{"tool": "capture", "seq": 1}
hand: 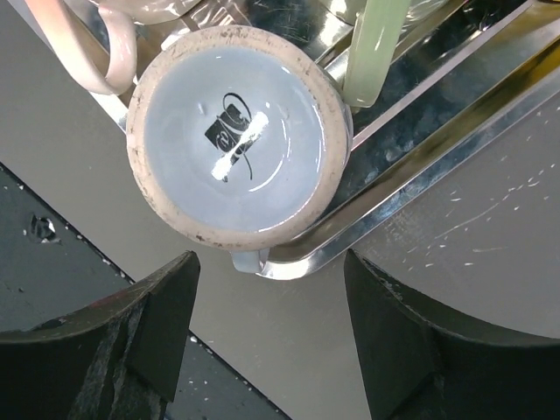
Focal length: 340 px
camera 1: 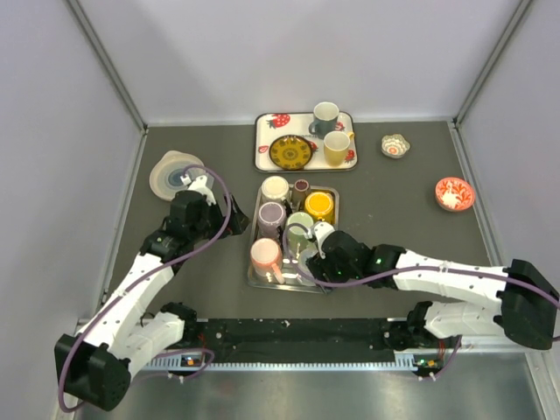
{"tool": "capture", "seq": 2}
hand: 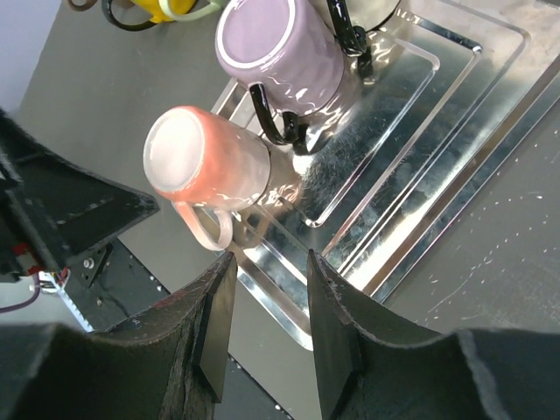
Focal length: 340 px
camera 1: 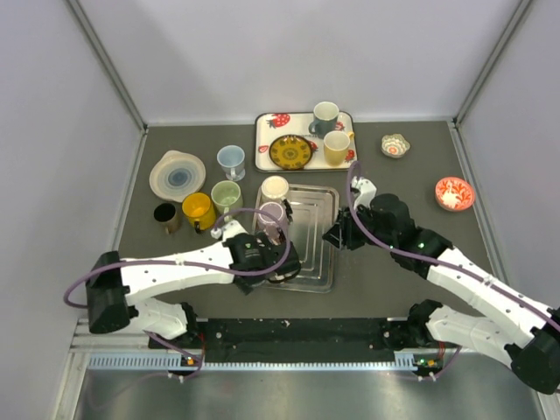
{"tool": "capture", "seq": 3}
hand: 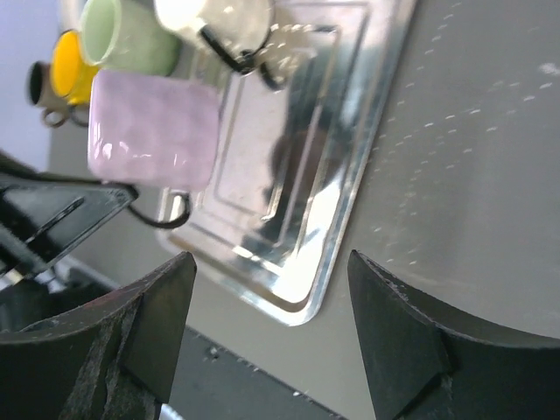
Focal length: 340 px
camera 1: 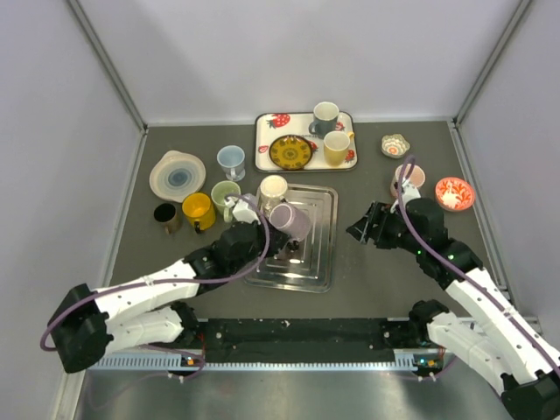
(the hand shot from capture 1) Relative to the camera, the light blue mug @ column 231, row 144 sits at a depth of 4.0 in.
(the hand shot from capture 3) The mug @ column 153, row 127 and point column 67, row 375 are 8.2 in apart.
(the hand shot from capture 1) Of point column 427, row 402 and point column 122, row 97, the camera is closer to point column 427, row 402.
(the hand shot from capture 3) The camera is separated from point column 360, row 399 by 12.1 in.
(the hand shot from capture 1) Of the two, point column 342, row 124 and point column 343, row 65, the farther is point column 343, row 65.
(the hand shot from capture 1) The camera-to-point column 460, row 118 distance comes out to 7.1 in.
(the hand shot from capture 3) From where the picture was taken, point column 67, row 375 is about 2.3 in away.
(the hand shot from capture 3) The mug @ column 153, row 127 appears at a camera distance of 9.4 in.
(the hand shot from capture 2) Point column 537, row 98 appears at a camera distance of 9.6 in.
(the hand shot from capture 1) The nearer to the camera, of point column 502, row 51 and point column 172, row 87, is point column 172, row 87.
